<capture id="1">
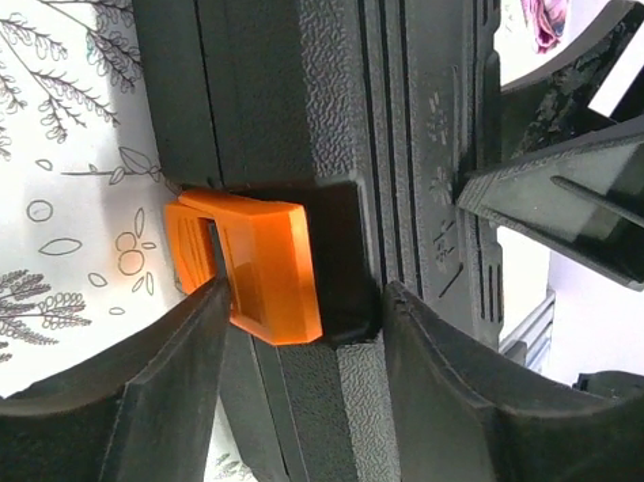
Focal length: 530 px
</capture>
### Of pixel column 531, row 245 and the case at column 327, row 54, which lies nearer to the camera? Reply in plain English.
For pixel column 531, row 245 versus the case at column 327, row 54, closer to the camera is the case at column 327, row 54.

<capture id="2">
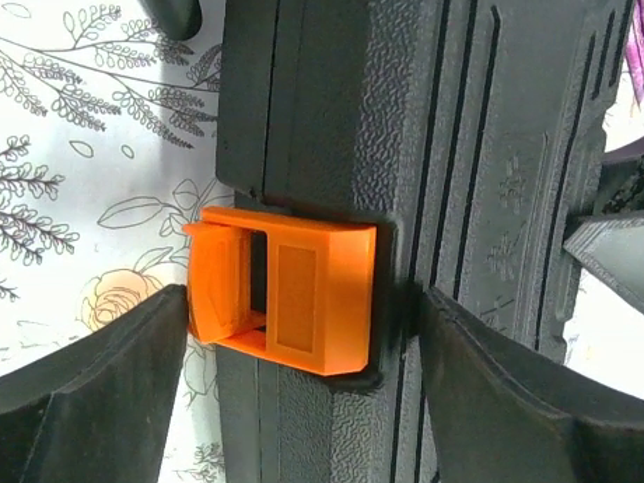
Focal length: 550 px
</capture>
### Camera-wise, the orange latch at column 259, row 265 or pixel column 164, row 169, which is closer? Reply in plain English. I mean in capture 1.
Comparing the orange latch at column 259, row 265 and pixel column 164, row 169, the smaller distance from the camera belongs to the orange latch at column 259, row 265.

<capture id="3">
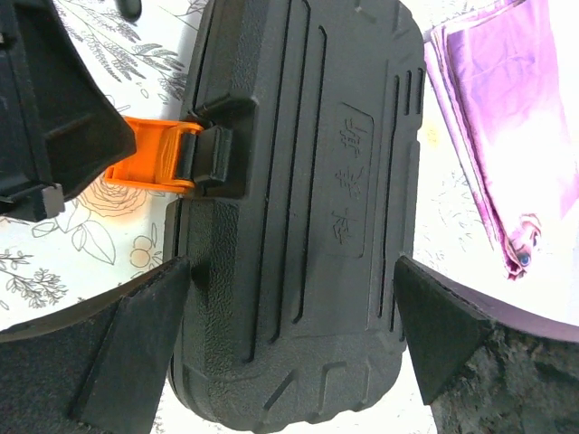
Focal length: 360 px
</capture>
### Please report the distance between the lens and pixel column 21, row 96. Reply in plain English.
Relative to the camera, pixel column 21, row 96 sits at a depth of 9.3 centimetres.

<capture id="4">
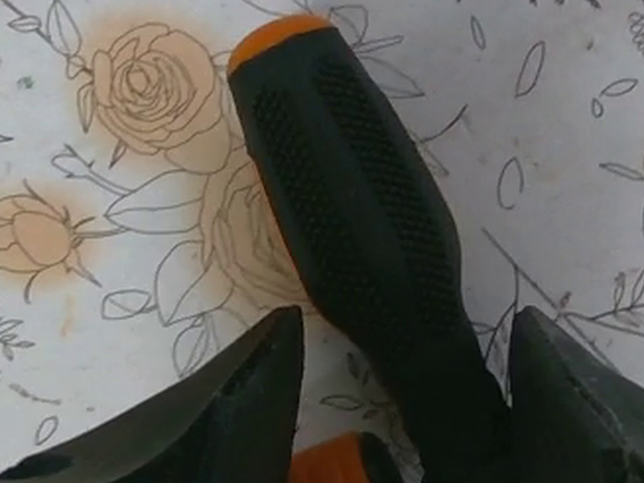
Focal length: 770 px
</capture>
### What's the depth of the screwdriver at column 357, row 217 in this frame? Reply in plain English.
The screwdriver at column 357, row 217 sits 13.2 centimetres from the camera.

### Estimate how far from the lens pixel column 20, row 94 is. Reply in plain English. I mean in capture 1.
Looking through the camera, pixel column 20, row 94 is about 12.4 centimetres away.

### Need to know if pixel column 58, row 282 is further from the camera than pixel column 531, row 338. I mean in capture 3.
Yes

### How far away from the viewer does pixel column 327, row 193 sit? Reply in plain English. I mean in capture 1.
As far as I can tell, pixel column 327, row 193 is 13.3 centimetres from the camera.

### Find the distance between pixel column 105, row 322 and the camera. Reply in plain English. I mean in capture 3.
From the lens, pixel column 105, row 322 is about 8.4 centimetres away.

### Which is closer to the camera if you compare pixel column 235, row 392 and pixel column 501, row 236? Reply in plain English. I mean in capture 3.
Of pixel column 235, row 392 and pixel column 501, row 236, the shallower in depth is pixel column 235, row 392.

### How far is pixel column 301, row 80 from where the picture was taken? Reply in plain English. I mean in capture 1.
The distance between the lens and pixel column 301, row 80 is 12.1 centimetres.

